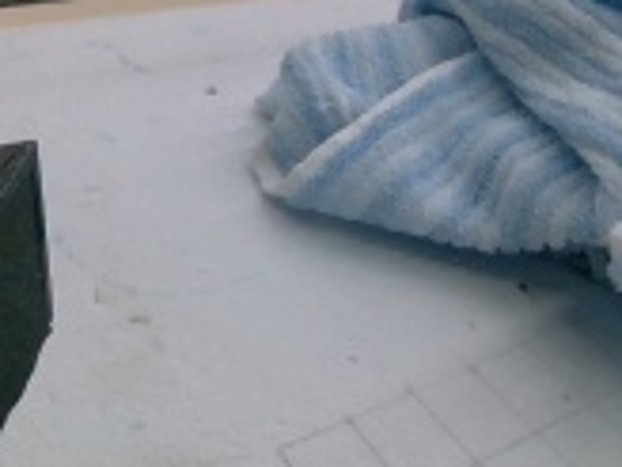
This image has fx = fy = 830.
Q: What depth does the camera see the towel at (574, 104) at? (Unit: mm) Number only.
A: 238
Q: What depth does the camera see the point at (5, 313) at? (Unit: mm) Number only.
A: 89
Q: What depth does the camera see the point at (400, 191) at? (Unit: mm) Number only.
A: 253
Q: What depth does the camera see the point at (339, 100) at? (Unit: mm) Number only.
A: 270
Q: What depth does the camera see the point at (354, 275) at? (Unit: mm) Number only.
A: 249
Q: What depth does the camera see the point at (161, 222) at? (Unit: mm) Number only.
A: 259
